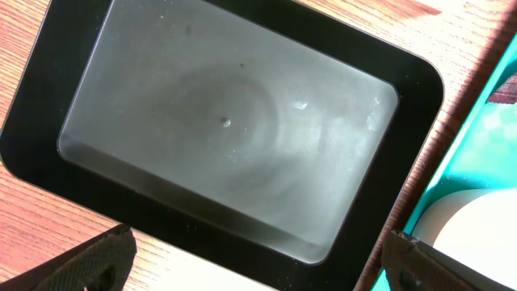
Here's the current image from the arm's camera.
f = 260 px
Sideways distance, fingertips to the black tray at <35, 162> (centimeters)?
17 left

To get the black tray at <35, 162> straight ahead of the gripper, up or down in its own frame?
down

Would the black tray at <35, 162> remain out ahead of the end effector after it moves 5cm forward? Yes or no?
yes

